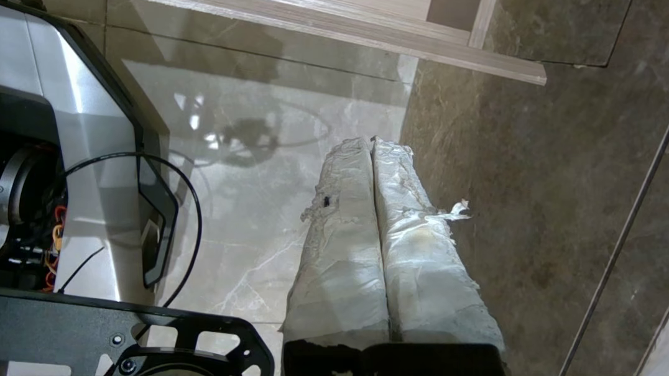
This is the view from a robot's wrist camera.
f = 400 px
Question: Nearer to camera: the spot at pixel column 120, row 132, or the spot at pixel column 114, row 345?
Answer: The spot at pixel column 114, row 345 is the nearer one.

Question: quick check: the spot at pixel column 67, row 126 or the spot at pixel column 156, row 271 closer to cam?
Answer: It's the spot at pixel column 67, row 126.

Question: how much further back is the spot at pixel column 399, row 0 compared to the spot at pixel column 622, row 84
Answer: The spot at pixel column 399, row 0 is farther by 118 mm.

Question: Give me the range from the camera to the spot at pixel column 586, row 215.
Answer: About 392 mm.

